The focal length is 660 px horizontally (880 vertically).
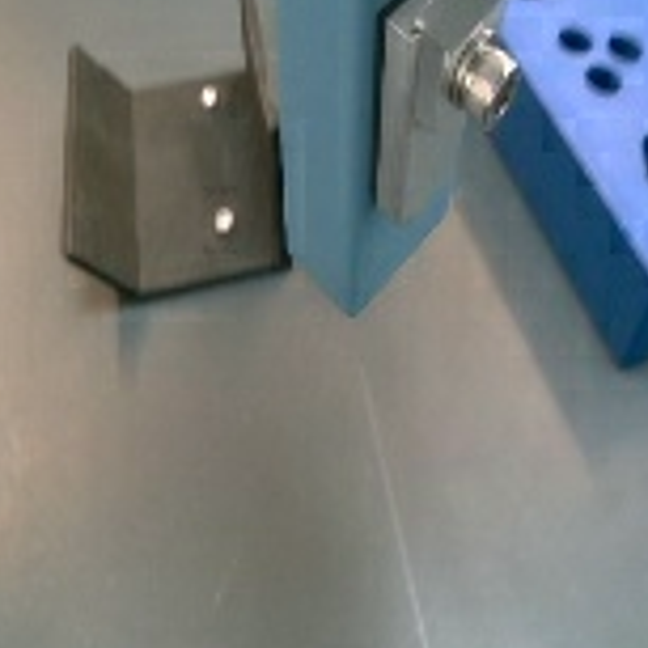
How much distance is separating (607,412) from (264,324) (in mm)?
164

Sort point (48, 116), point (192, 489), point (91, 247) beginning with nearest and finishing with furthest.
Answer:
point (192, 489) < point (91, 247) < point (48, 116)

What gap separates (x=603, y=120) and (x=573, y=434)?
11.7 cm

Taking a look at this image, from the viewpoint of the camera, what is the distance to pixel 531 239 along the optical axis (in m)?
0.352

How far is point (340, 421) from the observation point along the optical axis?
0.304 metres

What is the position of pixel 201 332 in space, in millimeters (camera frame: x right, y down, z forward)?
(-60, 3, 325)

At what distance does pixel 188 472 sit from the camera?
29.2 centimetres

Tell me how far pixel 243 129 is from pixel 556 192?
17.5 cm

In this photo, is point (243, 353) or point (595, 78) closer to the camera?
point (243, 353)

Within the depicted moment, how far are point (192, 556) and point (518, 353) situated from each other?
0.165m

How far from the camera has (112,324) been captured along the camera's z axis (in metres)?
0.326

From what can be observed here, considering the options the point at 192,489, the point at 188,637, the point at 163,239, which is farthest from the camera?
the point at 163,239

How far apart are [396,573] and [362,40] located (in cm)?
19.9

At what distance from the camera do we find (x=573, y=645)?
10.28 inches

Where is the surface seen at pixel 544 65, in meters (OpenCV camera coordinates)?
(0.116, -0.102, 0.339)

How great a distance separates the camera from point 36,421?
303 mm

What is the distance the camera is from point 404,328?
32.6cm

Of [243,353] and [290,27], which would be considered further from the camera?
[243,353]

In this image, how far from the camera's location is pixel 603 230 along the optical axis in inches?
11.97

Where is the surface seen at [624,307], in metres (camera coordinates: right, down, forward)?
(0.138, -0.006, 0.301)

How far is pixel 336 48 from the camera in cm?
11.2

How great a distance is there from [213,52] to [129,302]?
0.508 ft

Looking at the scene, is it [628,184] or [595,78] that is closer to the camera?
[628,184]
